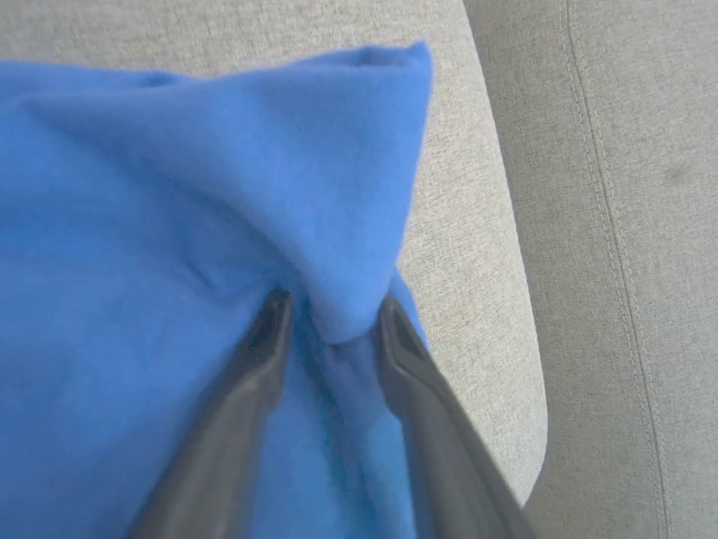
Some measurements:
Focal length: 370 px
Q: Range to the spot at pixel (x=647, y=231)?
A: 54.2 cm B: 26.2 cm C: 112.0 cm D: 12.7 cm
A: B
Q: Range to the spot at pixel (x=640, y=365)?
A: 19.8 cm B: 28.4 cm C: 40.7 cm D: 58.3 cm
A: B
Q: Range to the spot at pixel (x=437, y=209)?
A: 28.6 cm B: 16.6 cm
A: B
Q: Range to the spot at pixel (x=547, y=20)?
A: 48.2 cm B: 13.1 cm C: 25.1 cm D: 92.6 cm
A: C
Q: Range to the spot at pixel (x=426, y=236)?
A: 16.2 cm B: 28.0 cm
A: A
